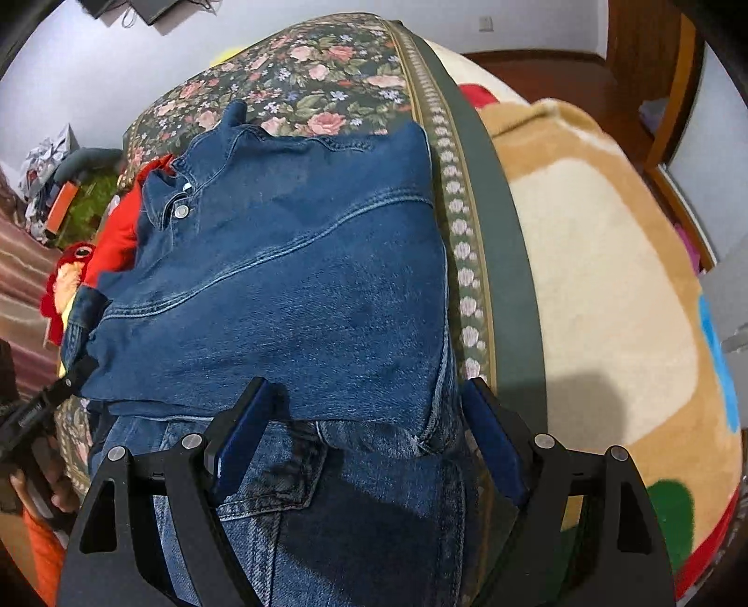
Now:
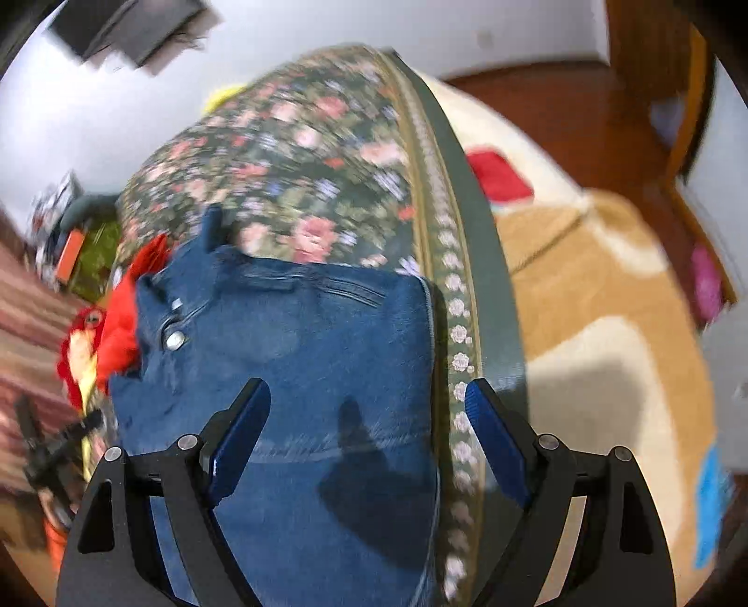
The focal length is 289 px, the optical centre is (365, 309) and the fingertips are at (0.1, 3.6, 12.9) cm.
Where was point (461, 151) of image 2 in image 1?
[452, 82]
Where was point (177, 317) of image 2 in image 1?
[185, 194]
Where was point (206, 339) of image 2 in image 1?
[214, 202]
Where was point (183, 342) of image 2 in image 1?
[188, 213]
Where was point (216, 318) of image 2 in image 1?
[227, 183]
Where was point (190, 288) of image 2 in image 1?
[204, 165]
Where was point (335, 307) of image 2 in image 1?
[344, 158]
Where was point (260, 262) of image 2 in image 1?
[277, 137]
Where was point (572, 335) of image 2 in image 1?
[544, 166]
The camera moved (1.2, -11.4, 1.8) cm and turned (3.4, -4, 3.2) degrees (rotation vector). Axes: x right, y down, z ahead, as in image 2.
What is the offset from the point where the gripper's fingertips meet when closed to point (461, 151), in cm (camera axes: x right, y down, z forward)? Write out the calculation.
In image 1: (452, 82)
Lens distortion: too large to triangulate
Depth ≈ 26.0 cm
Right of the camera ≈ 10.1 cm
Down from the camera ≈ -16.7 cm
From the fingertips = (right, down, depth) - fingertips = (10.1, -16.7, 26.0) - (0.1, 3.6, 12.9) = (10.0, -20.3, 13.1) cm
Between the fingers? no
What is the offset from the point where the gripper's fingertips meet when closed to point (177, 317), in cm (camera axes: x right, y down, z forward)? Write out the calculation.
In image 1: (185, 194)
Lens distortion: too large to triangulate
Depth ≈ 26.7 cm
Right of the camera ≈ -20.6 cm
Down from the camera ≈ 0.9 cm
From the fingertips = (right, down, depth) - fingertips = (-20.6, 0.9, 26.7) - (0.1, 3.6, 12.9) = (-20.7, -2.7, 13.8) cm
Between the fingers? no
